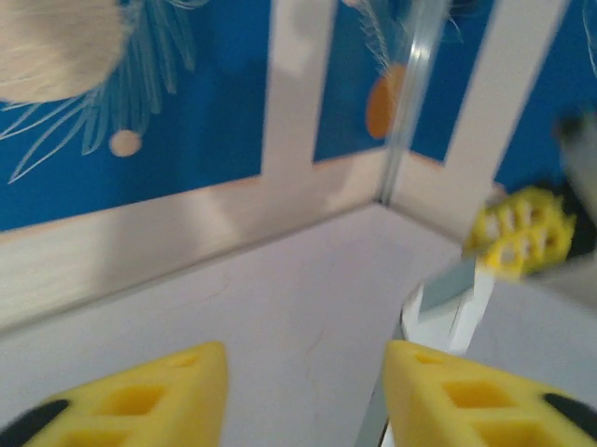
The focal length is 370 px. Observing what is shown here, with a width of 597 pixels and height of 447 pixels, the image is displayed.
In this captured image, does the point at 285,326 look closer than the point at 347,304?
Yes

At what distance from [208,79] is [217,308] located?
1.076 ft

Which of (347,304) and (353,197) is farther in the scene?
(353,197)

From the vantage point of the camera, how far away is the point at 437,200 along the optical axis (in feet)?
2.849

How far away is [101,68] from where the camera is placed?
0.420 meters

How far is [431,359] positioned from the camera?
0.078 metres

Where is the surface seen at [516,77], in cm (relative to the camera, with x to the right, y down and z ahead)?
(41.0, -27.4, 68.5)

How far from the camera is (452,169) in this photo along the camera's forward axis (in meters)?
0.821

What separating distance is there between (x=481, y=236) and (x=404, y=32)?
0.671 m

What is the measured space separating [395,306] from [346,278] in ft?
0.310

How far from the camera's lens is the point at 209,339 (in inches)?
19.04

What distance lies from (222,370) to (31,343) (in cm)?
48.8

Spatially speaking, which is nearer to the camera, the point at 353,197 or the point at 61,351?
the point at 61,351

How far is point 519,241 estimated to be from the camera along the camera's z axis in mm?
214

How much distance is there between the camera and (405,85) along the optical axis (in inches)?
32.43

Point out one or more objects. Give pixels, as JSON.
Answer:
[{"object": "paper box", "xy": [448, 299]}]

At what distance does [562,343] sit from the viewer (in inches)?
21.68

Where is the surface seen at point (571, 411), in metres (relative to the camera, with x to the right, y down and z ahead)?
(0.044, 0.030, 0.059)
